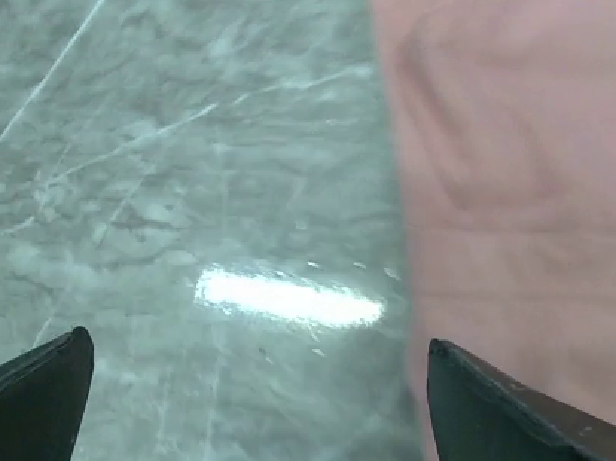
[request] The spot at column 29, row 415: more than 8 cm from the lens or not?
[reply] Yep
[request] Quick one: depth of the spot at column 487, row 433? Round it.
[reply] 10 cm
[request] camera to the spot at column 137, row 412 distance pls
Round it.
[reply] 26 cm
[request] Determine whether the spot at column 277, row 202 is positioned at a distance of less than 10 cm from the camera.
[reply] Nope
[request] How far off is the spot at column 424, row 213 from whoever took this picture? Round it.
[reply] 26 cm
